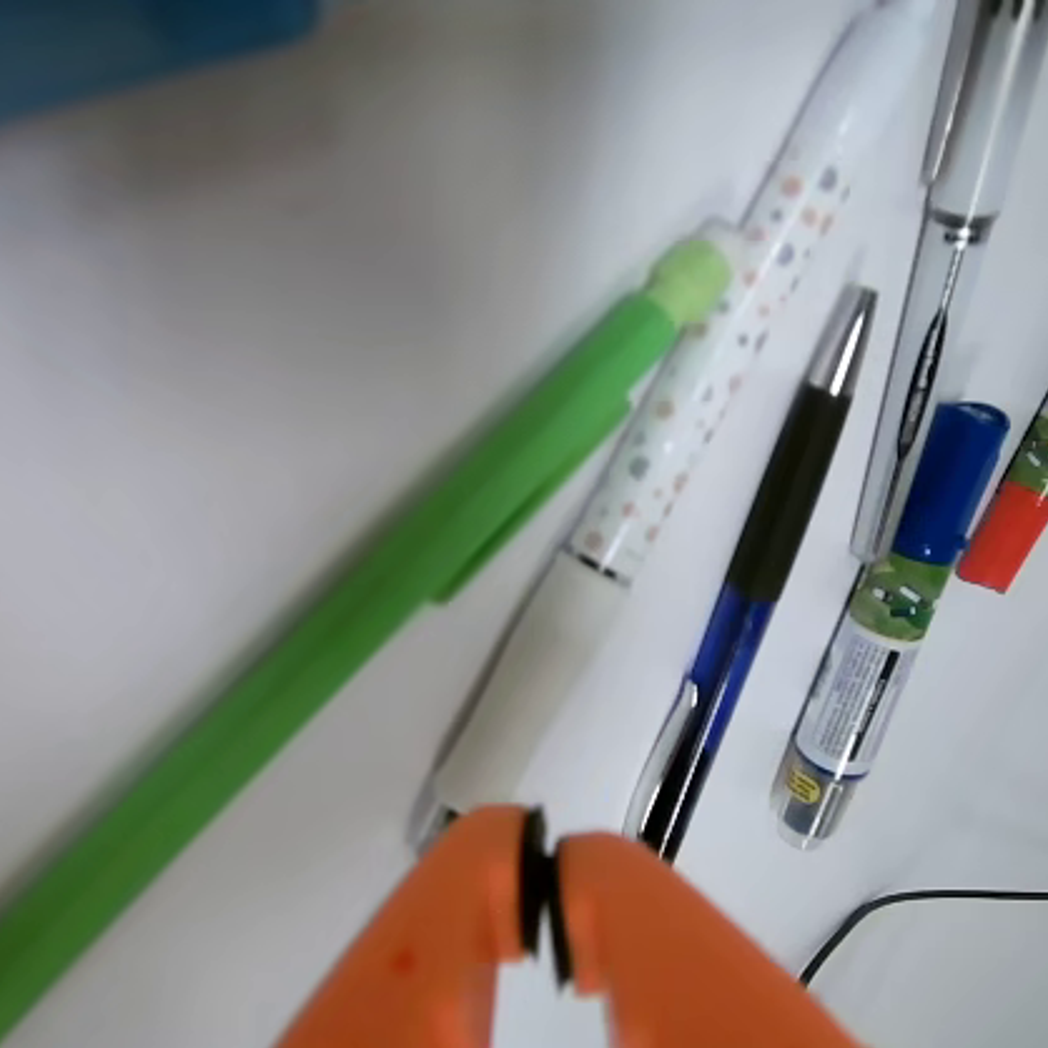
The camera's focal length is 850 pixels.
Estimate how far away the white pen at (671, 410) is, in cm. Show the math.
True size ≈ 1.0 cm
Edges: (646, 396), (714, 434)
Apparent size = √((714 - 646)² + (434 - 396)²) = 78 px
Distance from the camera = focal length · true size / apparent size = 850 · 1.0 / 78 = 10.9 cm
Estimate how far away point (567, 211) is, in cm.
9.1
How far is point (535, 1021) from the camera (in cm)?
22.0
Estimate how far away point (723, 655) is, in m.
0.165
